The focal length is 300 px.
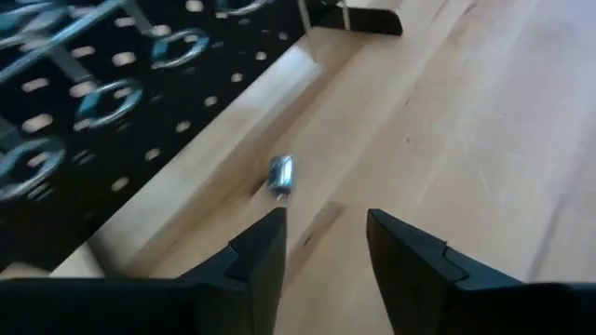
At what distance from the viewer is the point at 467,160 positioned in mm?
153

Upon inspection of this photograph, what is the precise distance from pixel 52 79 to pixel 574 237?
9.09 inches

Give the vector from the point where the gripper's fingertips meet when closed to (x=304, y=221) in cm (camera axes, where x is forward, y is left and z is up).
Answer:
(5.3, 0.8, -0.8)

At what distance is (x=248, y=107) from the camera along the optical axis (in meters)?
0.242

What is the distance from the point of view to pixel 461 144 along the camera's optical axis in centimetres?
15.9

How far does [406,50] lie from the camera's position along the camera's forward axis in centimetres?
22.0

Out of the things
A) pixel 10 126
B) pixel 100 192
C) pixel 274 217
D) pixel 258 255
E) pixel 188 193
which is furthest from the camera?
pixel 188 193

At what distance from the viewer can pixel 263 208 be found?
0.176 meters

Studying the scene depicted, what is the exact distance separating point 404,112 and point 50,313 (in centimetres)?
18.4

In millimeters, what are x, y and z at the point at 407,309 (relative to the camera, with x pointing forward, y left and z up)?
(75, -27, -35)

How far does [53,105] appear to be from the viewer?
0.139 metres

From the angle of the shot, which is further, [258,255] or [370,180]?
[370,180]

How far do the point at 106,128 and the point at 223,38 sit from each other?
85mm

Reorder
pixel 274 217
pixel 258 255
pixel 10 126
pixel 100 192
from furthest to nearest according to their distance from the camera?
pixel 100 192, pixel 10 126, pixel 274 217, pixel 258 255

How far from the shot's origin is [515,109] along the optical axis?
0.528 feet

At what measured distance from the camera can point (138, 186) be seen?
18.6 centimetres

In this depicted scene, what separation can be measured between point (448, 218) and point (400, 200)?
0.023m

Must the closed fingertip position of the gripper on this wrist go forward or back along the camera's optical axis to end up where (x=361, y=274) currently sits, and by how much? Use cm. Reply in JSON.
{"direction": "forward", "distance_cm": 2.6}

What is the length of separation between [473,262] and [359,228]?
85 mm

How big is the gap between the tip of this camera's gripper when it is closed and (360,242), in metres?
0.043

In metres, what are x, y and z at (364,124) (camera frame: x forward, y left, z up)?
(0.190, -0.040, 0.029)

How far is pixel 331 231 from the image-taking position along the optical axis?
15.3cm

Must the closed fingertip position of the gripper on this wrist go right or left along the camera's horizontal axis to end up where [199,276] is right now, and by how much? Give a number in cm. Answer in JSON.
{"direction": "left", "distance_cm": 3.0}

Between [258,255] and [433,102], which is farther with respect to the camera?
[433,102]

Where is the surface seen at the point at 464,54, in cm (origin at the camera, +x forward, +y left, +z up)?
(19.8, -10.8, 7.7)

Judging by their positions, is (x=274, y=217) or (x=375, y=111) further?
(x=375, y=111)

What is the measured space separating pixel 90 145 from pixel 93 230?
0.054m
